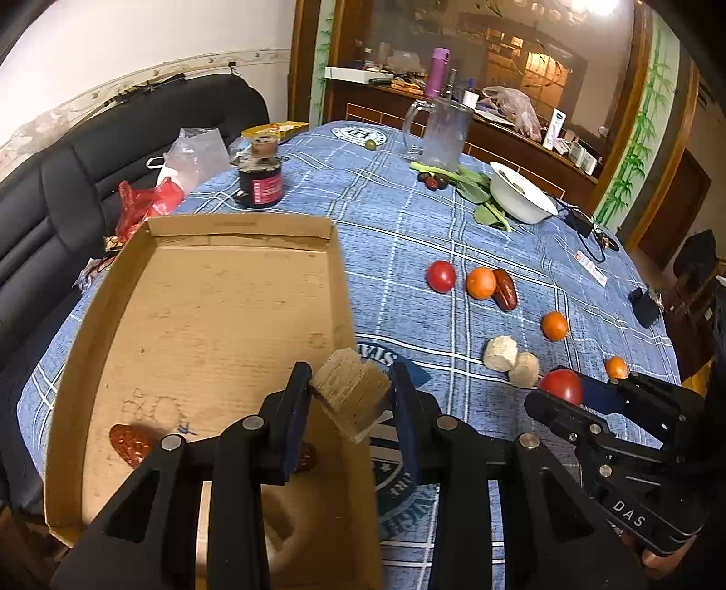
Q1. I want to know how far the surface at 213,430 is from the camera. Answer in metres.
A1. About 0.151 metres.

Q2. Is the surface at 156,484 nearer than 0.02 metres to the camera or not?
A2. No.

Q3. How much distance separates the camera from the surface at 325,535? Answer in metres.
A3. About 0.120 metres.

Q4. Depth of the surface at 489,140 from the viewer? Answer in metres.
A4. About 0.783 metres.

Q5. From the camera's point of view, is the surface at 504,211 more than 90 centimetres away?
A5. No.

